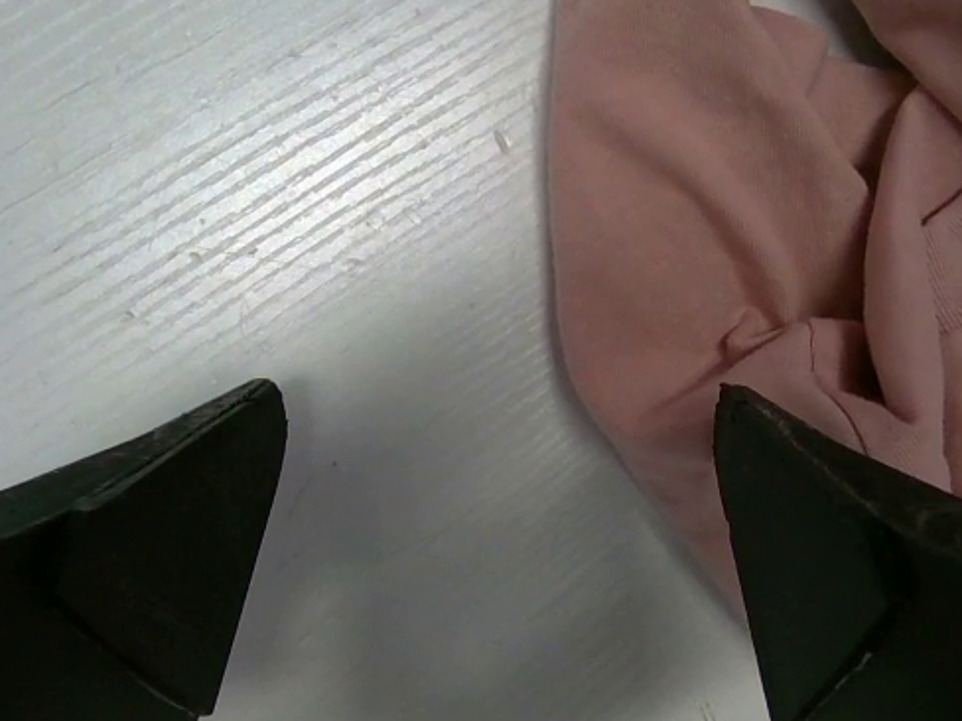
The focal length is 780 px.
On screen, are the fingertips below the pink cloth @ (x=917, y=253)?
yes
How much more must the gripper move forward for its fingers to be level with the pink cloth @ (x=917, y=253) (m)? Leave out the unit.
0.034
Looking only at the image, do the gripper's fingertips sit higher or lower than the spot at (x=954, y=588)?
higher
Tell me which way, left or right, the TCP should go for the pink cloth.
right
